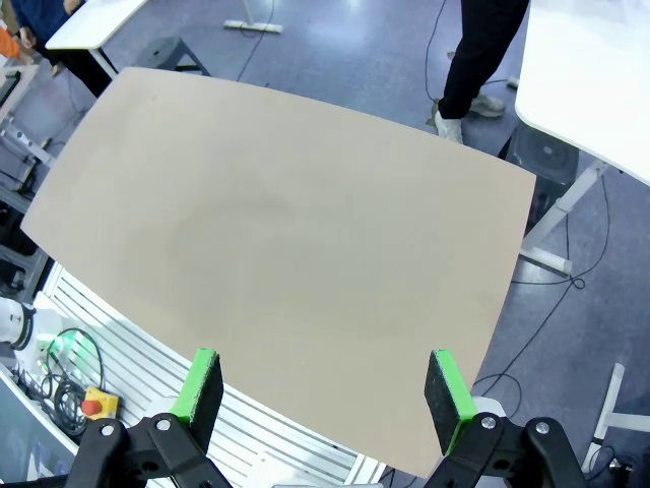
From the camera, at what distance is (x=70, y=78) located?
8.051 feet

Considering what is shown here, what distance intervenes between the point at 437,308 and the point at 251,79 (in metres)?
1.946

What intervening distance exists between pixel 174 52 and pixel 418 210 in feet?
5.757

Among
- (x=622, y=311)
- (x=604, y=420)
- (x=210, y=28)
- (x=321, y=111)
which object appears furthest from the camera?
(x=210, y=28)

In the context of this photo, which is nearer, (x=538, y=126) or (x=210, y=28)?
(x=538, y=126)

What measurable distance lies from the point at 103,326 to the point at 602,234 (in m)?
2.014

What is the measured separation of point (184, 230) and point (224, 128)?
253 mm

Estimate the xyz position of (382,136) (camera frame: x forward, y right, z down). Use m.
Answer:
(0.720, 0.114, -0.232)

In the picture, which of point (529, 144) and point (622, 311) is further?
point (622, 311)

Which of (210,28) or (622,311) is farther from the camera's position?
(210,28)

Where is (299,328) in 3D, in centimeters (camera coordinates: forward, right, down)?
(61.6, -4.6, 13.3)

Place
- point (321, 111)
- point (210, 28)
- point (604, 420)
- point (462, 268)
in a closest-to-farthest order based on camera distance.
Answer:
point (462, 268) < point (321, 111) < point (604, 420) < point (210, 28)

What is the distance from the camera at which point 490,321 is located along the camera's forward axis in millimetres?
572

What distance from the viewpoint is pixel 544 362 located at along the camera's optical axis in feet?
4.252

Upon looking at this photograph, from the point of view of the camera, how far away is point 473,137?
5.578 ft

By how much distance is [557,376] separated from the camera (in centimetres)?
126.6

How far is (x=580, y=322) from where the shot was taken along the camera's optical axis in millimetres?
1314

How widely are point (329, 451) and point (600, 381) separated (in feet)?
4.348

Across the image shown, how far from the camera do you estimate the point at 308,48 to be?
2071 mm

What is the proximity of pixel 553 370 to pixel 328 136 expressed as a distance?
131.3 centimetres

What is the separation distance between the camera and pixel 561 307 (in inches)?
53.30

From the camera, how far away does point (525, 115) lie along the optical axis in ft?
2.299

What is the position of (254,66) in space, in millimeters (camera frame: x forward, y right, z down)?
(2081, -451, -1152)
